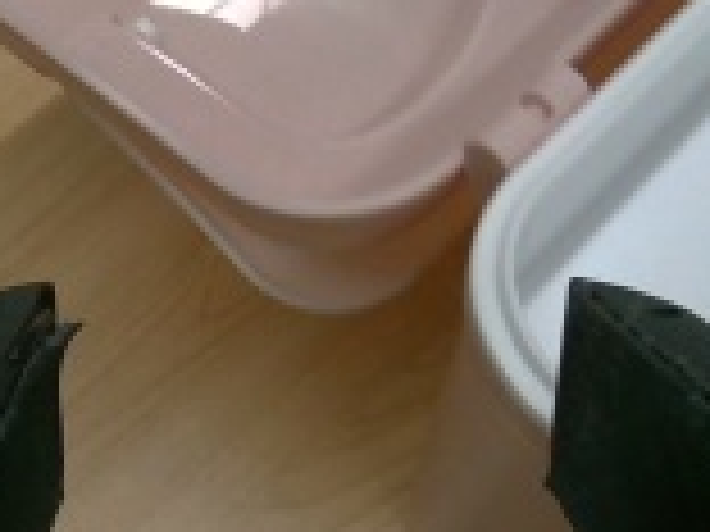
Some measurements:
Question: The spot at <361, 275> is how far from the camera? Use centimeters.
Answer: about 17.3 cm

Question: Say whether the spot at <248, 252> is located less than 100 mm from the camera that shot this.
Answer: nope

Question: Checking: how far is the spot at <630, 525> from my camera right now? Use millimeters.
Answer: about 89 mm

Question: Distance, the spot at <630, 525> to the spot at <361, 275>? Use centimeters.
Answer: about 9.0 cm

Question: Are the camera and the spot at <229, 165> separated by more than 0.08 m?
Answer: yep

